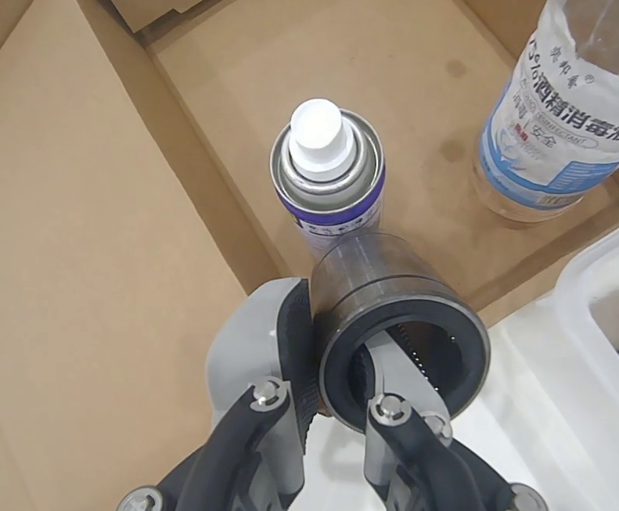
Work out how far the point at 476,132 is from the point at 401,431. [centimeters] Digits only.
21.6

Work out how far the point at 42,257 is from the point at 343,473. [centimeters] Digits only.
21.7

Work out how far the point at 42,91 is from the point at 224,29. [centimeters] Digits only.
12.9

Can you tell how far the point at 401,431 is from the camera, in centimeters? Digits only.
7.9

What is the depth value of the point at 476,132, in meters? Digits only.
0.241

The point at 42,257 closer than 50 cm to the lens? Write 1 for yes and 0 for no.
1

